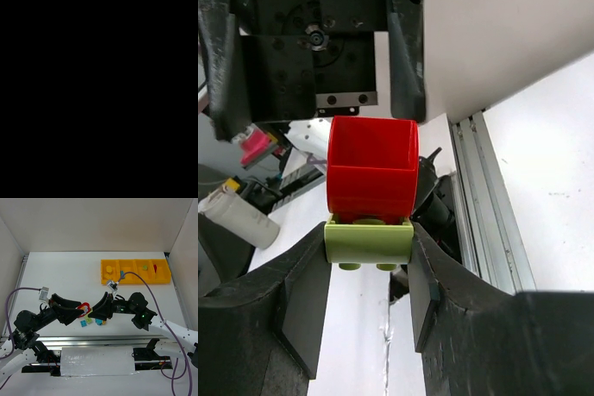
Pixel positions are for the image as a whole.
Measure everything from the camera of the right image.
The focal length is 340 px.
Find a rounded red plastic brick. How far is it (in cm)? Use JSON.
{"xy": [371, 167], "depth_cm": 12.1}
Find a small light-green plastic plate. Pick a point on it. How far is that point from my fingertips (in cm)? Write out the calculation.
Where the fingertips would meet: at (369, 230), depth ≈ 14.9 cm
Small light-green plastic plate: at (368, 237), depth ≈ 12.4 cm
Ahead = object depth - fingertip depth = 12.4 - 14.9 = -2.5 cm
Right of the fingertips ≈ 0.0 cm
Down from the fingertips ≈ 0.0 cm
Distance = sqrt(ahead^2 + right^2 + down^2) = sqrt((-2.5)^2 + 0.0^2 + 0.0^2) = 2.5 cm
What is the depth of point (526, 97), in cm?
62.2
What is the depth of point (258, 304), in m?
0.064
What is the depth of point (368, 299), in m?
0.553
